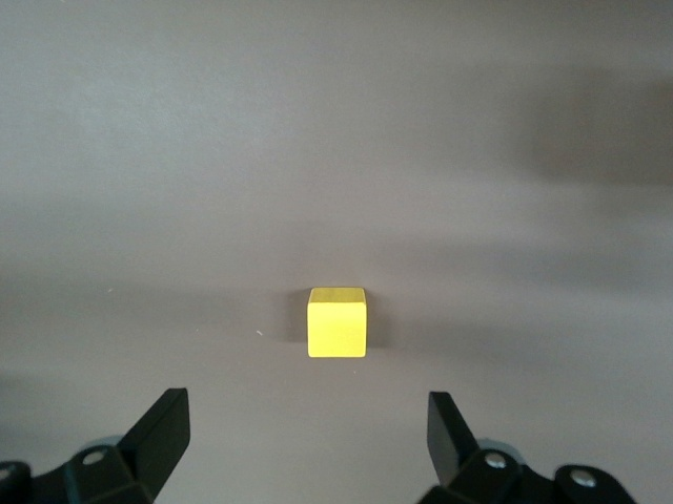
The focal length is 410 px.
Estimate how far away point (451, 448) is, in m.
0.12
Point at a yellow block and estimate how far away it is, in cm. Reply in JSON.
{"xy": [338, 309], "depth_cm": 34.3}
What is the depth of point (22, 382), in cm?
41.3
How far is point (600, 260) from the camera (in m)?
0.38
